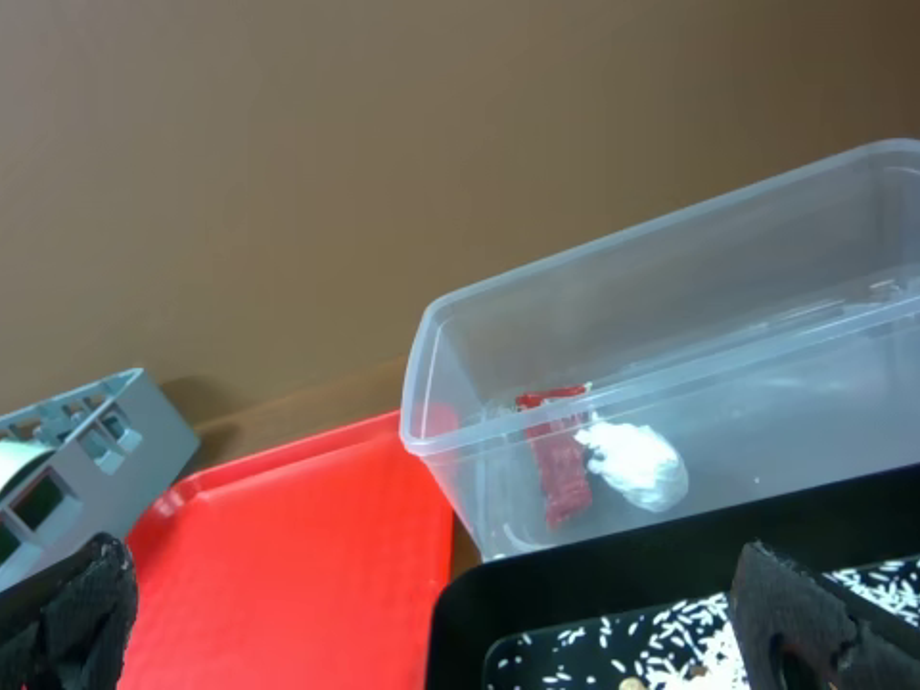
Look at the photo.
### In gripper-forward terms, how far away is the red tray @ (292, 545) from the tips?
26.5 centimetres

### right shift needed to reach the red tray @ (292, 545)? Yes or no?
no

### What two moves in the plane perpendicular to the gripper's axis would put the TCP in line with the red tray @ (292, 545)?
10.0 centimetres left, 23.9 centimetres down

